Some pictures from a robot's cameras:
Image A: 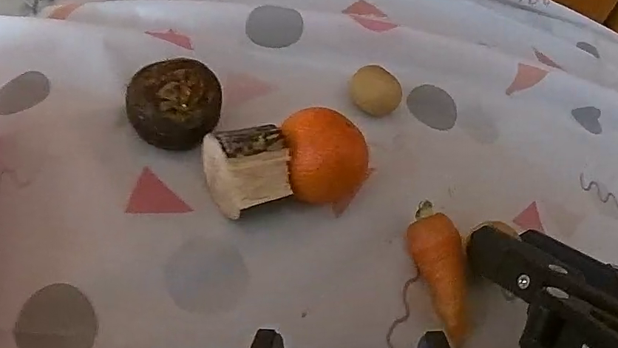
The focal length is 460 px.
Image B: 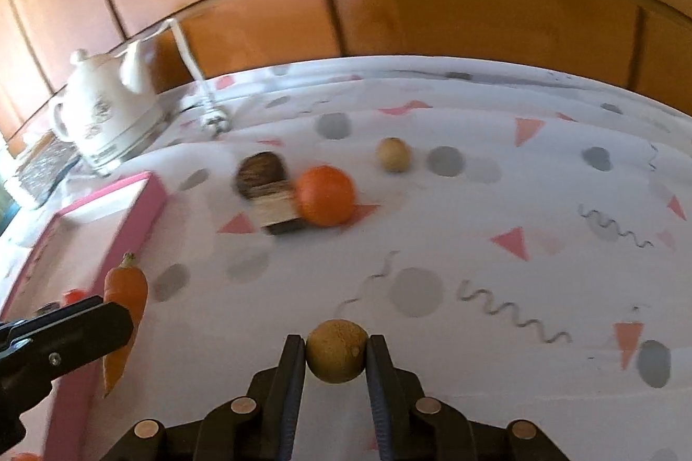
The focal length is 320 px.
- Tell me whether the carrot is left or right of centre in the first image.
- Right.
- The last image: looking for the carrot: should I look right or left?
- Left.
